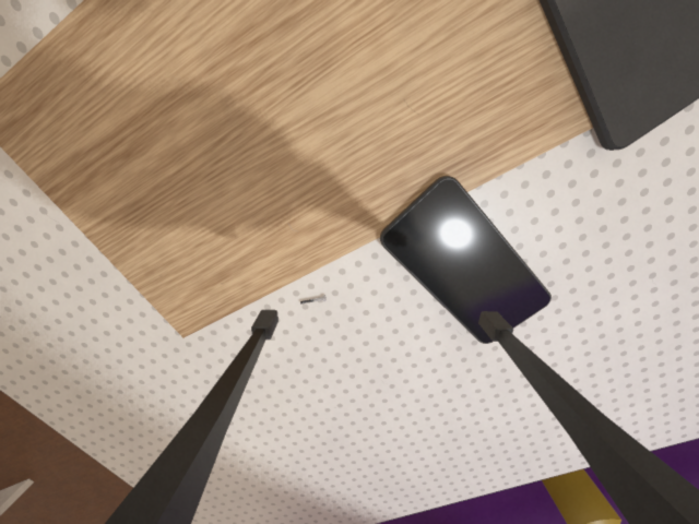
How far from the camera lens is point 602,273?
21.1 cm

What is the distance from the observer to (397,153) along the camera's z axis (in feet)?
0.58

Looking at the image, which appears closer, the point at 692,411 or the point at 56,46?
the point at 56,46

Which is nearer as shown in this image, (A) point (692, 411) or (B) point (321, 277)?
(B) point (321, 277)

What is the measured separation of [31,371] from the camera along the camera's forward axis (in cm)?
25.9

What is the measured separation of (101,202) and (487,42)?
0.29 m

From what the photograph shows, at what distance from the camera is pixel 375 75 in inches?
6.32

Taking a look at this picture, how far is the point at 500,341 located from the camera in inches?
4.59

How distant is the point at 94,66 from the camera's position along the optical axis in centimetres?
16.1

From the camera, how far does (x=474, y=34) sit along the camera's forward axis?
0.15m

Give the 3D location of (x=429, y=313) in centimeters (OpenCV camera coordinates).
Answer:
(7.2, 4.6, 22.8)

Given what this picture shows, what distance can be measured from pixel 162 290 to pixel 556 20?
12.99 inches

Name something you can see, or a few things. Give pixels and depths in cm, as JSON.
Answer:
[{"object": "phone", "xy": [463, 258], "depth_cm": 19.6}, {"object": "bolt", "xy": [316, 299], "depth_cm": 21.9}]

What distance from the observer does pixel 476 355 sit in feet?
0.80

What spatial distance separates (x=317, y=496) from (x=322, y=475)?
45 mm

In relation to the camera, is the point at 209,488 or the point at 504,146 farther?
the point at 209,488

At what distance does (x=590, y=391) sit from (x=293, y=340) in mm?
303

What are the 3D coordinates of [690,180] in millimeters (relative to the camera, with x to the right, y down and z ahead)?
(245, -58, 184)
